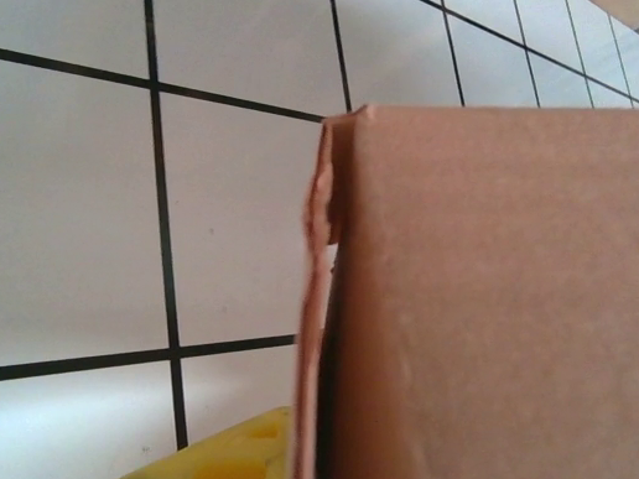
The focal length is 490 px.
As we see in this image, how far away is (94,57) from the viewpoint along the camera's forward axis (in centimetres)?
17.3

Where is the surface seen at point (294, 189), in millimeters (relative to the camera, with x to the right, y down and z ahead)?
(-11, -21, 214)

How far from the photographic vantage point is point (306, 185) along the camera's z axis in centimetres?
21.9

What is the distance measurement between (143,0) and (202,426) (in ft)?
0.533

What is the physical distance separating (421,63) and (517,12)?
0.511ft

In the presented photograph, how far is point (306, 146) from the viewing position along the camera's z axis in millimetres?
224

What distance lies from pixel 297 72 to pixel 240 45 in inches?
1.20

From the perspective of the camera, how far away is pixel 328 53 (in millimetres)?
249

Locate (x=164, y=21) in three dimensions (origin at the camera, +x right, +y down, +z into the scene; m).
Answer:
(-0.062, -0.087, 0.194)

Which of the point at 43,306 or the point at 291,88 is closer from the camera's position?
the point at 43,306

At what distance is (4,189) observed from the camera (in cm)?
14.5

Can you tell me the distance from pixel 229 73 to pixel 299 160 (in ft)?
0.154

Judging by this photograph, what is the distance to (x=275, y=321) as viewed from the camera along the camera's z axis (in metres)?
0.192

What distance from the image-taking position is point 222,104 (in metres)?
0.202

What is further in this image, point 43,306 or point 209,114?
point 209,114

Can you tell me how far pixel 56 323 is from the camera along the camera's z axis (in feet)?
0.474

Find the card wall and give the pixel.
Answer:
(502, 327)
